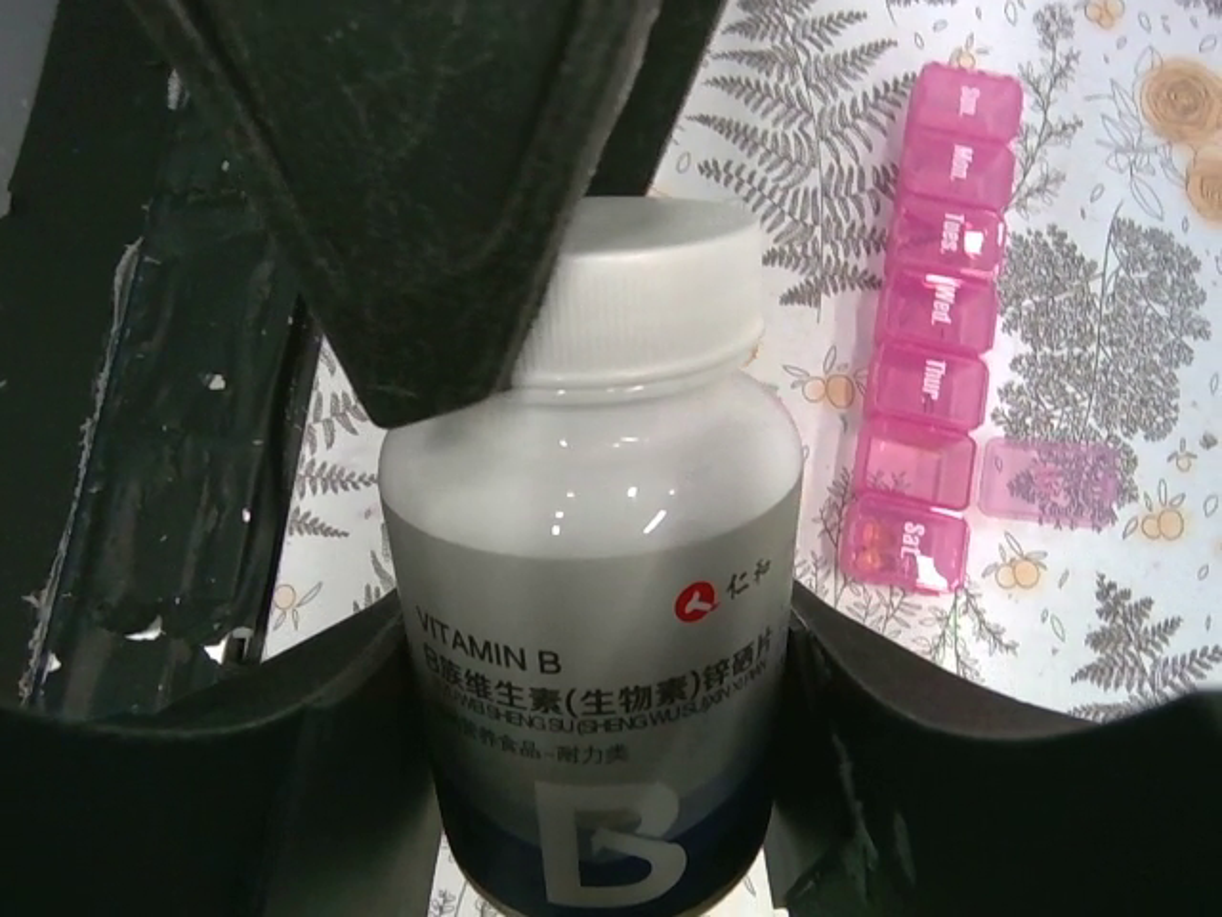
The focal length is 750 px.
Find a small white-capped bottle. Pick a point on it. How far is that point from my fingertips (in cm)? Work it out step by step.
Where the fingertips would meet: pixel (604, 563), depth ≈ 14.9 cm
Small white-capped bottle: pixel (592, 524), depth ≈ 7.1 cm
Ahead = object depth − fingertip depth = 7.1 − 14.9 = -7.8 cm
Right of the fingertips ≈ 0.0 cm
Down from the fingertips ≈ -1.4 cm
Distance = √(ahead² + right² + down²) = √((-7.8)² + 0.0² + (-1.4)²) = 7.9 cm
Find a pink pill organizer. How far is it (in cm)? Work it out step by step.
Position in the image: (927, 390)
Edge pixels: (877, 321), (994, 336)
Size in pixels = √((994 − 877)² + (336 − 321)²) = 118 px
Physical size ≈ 4.1 cm
Distance from the camera = focal length × physical size ÷ size in pixels = 750 × 4.1 ÷ 118 = 26.1 cm
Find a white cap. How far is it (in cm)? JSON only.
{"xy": [655, 295], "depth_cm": 6.9}
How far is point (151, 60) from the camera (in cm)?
30.0
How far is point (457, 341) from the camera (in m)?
0.062
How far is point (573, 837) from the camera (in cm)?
8.6
